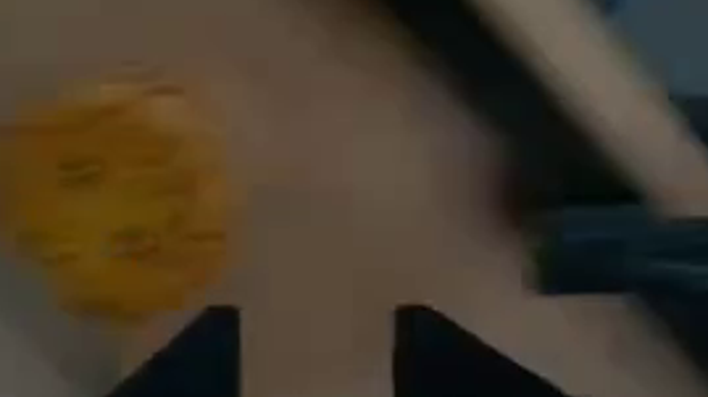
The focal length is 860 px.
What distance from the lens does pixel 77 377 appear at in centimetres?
26.6

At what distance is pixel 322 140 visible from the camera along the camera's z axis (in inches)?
9.58

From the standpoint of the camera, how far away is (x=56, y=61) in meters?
0.231

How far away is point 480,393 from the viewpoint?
0.082m

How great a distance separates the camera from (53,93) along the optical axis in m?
0.234

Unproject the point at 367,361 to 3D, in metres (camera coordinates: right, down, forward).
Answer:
(0.003, 0.050, 0.269)

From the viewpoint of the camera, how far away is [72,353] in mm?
263

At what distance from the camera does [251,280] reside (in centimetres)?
25.7

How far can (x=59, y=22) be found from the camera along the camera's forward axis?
22.8 centimetres

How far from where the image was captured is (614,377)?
0.894 feet
